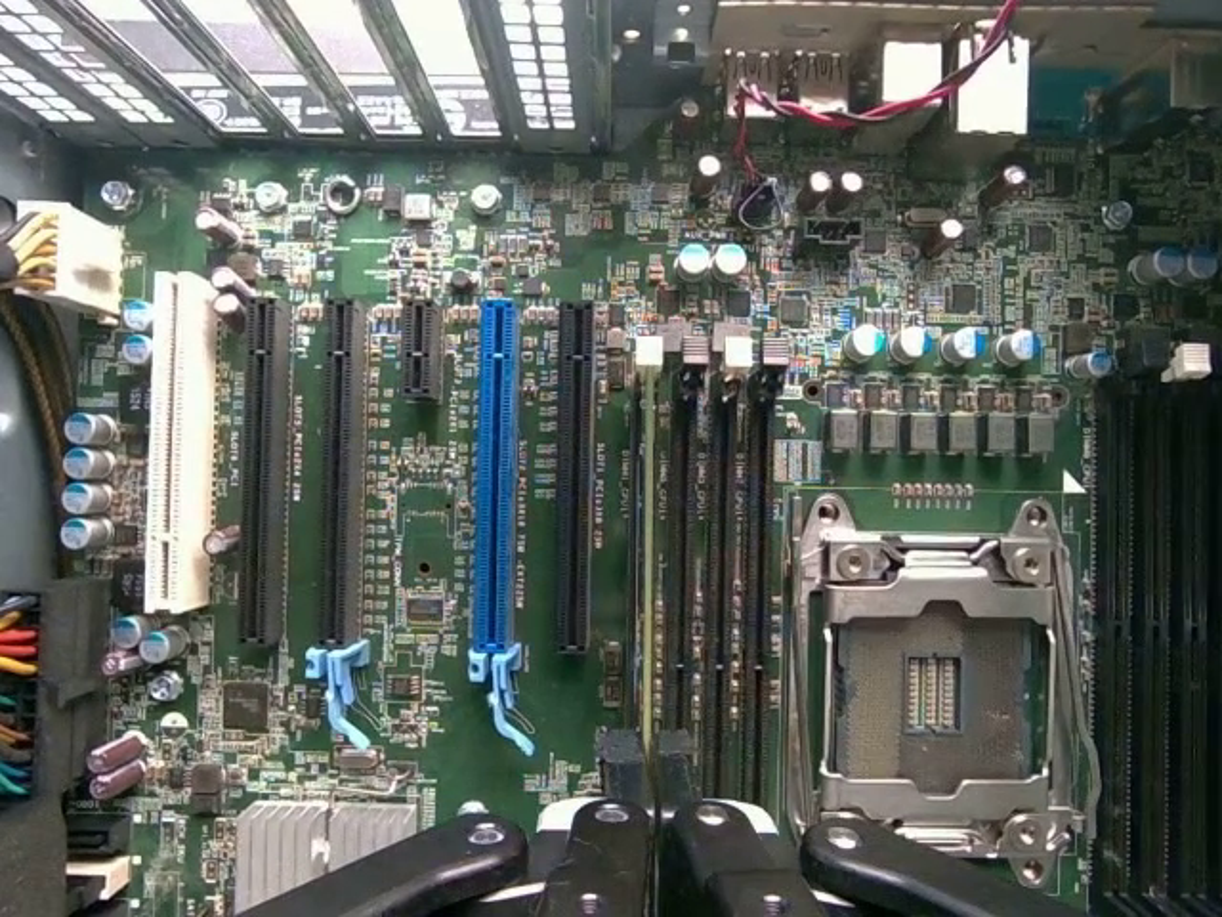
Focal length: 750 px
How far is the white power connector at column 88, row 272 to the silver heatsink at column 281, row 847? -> approx. 15.5 cm
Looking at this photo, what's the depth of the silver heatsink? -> approx. 19.2 cm
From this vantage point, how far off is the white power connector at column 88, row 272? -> approx. 19.0 cm
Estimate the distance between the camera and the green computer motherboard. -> approx. 19.4 cm
